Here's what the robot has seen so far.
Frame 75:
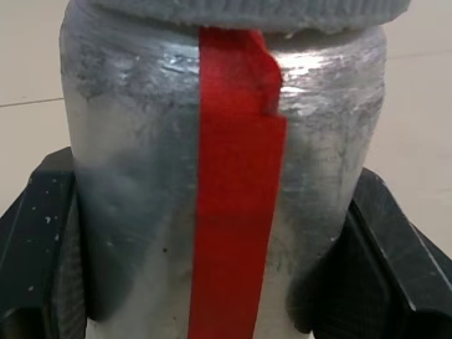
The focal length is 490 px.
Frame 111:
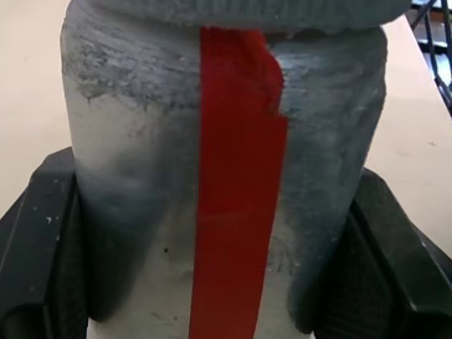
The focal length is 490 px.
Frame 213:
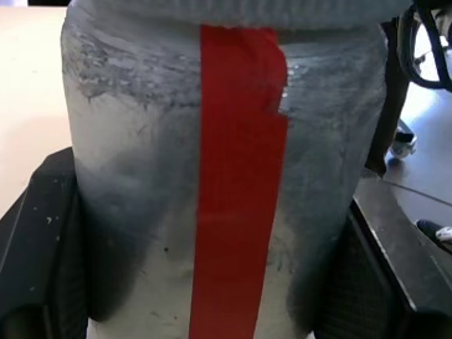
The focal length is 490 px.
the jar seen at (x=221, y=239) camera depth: 65 mm
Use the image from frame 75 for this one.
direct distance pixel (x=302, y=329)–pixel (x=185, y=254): 27 mm
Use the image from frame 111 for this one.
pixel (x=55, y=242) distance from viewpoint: 62 mm
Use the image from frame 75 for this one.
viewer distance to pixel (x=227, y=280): 65 mm
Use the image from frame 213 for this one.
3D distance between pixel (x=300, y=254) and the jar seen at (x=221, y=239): 12 mm
